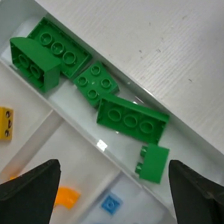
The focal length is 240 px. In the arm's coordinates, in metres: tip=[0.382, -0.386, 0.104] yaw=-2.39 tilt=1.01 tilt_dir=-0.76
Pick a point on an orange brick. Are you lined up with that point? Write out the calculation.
Orange brick: at (66, 197)
Going straight down, the gripper lands at: (127, 165)
Offset right in the picture ≈ -0.058 m
Offset up in the picture ≈ -0.032 m
Picture right, in the arm's axes = (cos(yaw), sin(yaw)) = (cos(-2.39), sin(-2.39)) = (-0.731, -0.683)
Picture up, in the arm's axes = (-sin(yaw), cos(yaw)) = (0.683, -0.731)
Move = offset right * picture right + offset up * picture up = -0.058 * (-0.731, -0.683) + (-0.032) * (0.683, -0.731) = (0.021, 0.063) m
New position = tip + move = (0.382, -0.386) + (0.021, 0.063) = (0.403, -0.323) m
Distance to move = sqrt(0.021^2 + 0.063^2) = 0.066 m
Lined up (within 0.02 m)? 0.066 >= 0.02, so no
